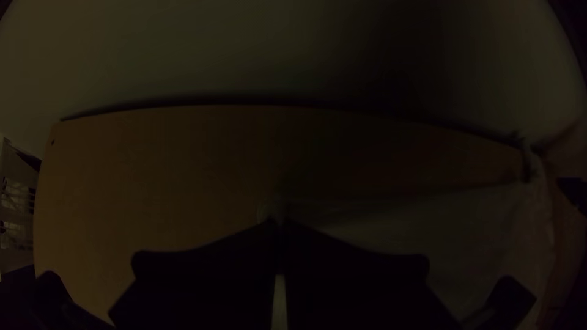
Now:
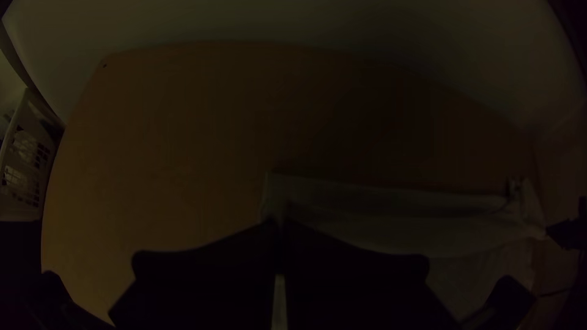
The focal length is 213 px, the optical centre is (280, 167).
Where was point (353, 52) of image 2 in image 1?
[403, 103]
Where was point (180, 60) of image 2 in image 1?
[129, 142]
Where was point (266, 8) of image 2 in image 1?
[253, 40]
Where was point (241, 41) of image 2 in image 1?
[218, 94]
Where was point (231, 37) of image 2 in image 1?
[201, 90]
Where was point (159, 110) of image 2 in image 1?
[115, 241]
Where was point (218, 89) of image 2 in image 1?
[185, 215]
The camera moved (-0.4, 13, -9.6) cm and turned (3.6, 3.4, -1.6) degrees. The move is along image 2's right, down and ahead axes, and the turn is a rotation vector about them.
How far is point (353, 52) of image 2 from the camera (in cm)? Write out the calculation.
Same point in image 1: (403, 103)
Lens distortion: too large to triangulate
Depth by eye ≈ 27.6 cm
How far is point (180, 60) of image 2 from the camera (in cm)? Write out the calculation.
Same point in image 1: (129, 142)
Lens distortion: too large to triangulate
Depth by eye ≈ 24.1 cm
